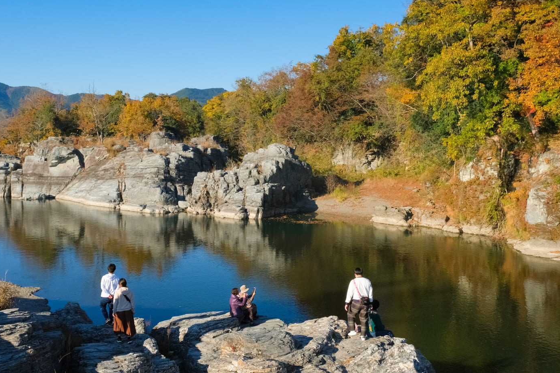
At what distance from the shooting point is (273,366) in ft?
30.4

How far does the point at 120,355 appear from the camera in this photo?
9887 millimetres

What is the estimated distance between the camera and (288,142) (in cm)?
5180

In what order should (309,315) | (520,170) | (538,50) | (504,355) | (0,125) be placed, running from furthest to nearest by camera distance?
(0,125), (520,170), (538,50), (309,315), (504,355)

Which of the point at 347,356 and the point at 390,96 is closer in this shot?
the point at 347,356

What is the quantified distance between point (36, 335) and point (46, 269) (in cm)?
1316

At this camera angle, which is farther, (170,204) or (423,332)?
(170,204)

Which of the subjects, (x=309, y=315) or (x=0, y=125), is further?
(x=0, y=125)

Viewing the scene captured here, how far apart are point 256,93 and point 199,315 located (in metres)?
45.6

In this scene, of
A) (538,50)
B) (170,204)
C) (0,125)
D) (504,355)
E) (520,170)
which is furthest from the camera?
(0,125)

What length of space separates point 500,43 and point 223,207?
23.1 meters

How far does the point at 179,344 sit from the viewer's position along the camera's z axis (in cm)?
1175

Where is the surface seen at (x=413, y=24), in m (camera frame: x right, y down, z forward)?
(9.93, -12.11, 34.00)

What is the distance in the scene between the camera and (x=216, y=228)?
3332 centimetres

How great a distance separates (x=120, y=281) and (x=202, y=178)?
2897cm

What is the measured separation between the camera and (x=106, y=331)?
38.1 feet

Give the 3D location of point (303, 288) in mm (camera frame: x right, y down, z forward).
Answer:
(984, 4266, 19458)

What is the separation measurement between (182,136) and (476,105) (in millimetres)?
36725

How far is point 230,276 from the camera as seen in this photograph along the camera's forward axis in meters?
21.2

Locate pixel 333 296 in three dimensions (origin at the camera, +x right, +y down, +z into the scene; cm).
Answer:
(209, 435, 1832)

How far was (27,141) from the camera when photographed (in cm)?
5629

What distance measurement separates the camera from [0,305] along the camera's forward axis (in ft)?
37.4

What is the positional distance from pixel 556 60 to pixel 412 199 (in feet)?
49.5
